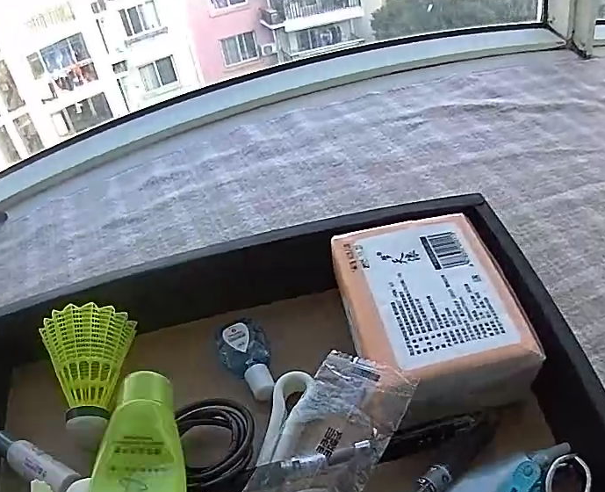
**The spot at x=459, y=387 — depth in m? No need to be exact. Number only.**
0.24

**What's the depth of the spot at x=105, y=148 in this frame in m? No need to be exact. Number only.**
0.54

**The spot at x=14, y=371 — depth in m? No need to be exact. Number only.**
0.33

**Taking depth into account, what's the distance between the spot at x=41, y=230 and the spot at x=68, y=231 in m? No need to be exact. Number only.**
0.04

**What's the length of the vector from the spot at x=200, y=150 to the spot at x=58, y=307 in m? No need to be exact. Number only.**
0.25

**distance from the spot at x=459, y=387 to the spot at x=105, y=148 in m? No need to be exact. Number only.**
0.44

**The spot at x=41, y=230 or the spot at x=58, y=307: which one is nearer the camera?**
spot at x=58, y=307

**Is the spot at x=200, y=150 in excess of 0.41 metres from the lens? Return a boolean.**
True

